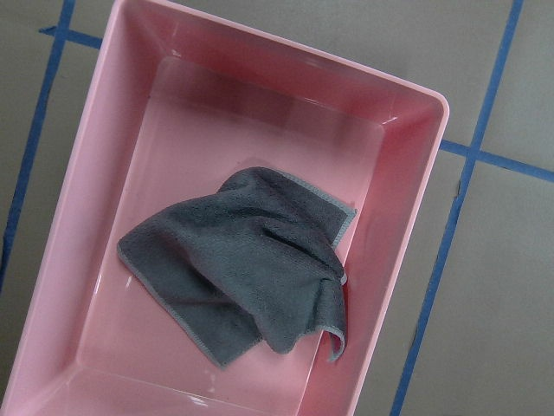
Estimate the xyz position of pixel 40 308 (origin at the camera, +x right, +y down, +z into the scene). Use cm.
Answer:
(-16.8, 7.2, 28.3)

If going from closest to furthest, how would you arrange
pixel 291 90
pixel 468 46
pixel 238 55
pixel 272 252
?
pixel 238 55 → pixel 272 252 → pixel 291 90 → pixel 468 46

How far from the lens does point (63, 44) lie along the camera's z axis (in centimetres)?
36.1

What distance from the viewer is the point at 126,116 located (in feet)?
1.080

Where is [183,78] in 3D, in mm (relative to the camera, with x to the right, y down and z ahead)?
(-87, -118, 368)

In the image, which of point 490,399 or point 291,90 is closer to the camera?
point 291,90

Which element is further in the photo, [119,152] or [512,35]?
[512,35]

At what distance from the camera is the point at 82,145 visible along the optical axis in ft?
0.891

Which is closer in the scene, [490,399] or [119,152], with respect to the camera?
[119,152]

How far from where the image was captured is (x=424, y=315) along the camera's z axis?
0.404m

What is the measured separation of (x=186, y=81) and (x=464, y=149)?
276 millimetres

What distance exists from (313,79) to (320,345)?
0.249 meters

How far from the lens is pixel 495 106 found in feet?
1.296

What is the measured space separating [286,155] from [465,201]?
0.607ft

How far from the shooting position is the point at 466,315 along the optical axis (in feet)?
1.335

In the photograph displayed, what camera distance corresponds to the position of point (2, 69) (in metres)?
0.359

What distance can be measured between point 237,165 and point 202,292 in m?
0.124

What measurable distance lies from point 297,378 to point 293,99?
0.272m

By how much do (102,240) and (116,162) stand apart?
0.243ft

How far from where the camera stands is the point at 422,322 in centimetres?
40.4

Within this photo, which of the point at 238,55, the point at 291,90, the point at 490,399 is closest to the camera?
the point at 238,55

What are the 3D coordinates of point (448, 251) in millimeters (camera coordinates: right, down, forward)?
(171, 45, 402)

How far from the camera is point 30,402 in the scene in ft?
1.012
